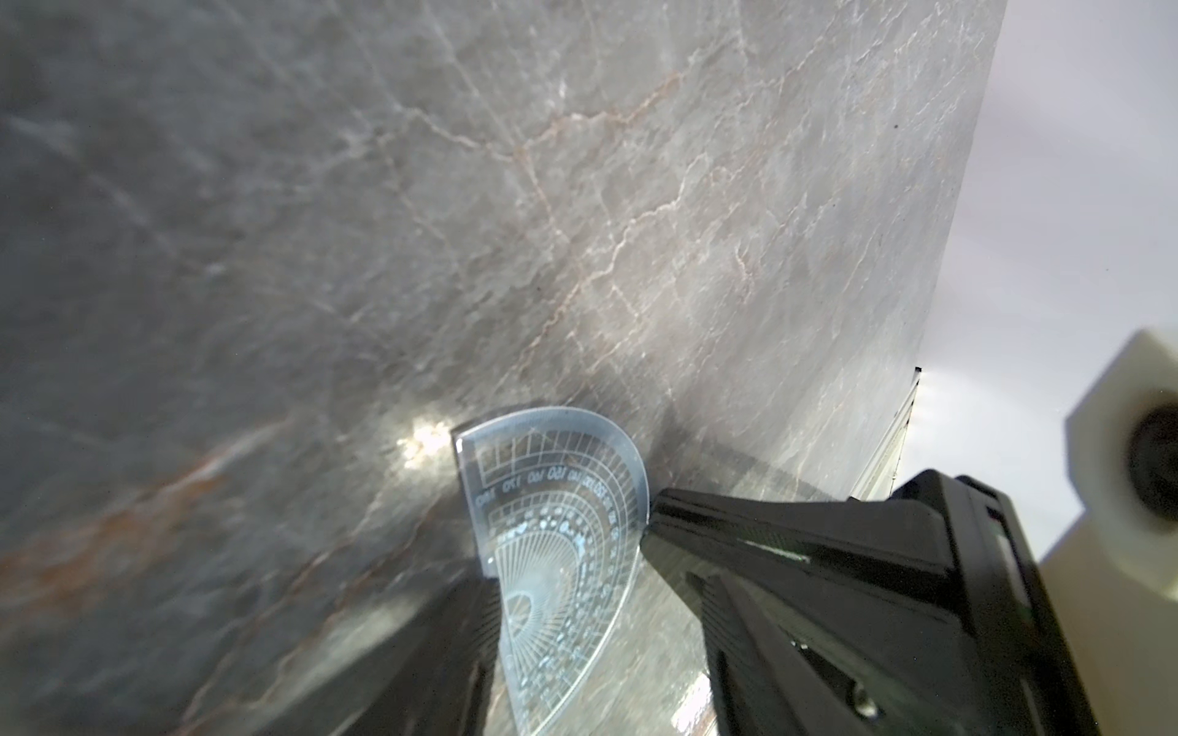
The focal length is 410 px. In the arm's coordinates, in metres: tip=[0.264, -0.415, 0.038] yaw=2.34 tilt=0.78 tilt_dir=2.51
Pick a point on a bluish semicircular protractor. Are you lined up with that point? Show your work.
Bluish semicircular protractor: pixel (561, 509)
Going straight down, the gripper lands at: (545, 552)
Gap right in the picture ≈ 0.006 m
Gap up in the picture ≈ 0.009 m
Picture right, in the arm's axes = (cos(yaw), sin(yaw)) = (cos(2.34), sin(2.34)) = (-0.696, 0.718)
Picture up, in the arm's axes = (-sin(yaw), cos(yaw)) = (-0.718, -0.696)
Move = gap right * picture right + gap up * picture up = 0.006 * (-0.696, 0.718) + 0.009 * (-0.718, -0.696) = (-0.011, -0.002) m
Target = tip + move = (0.264, -0.415) + (-0.011, -0.002) = (0.253, -0.417) m
Distance to move = sqrt((-0.011)^2 + (-0.002)^2) = 0.011 m
Lined up (within 0.02 m)? 0.011 < 0.02, so yes
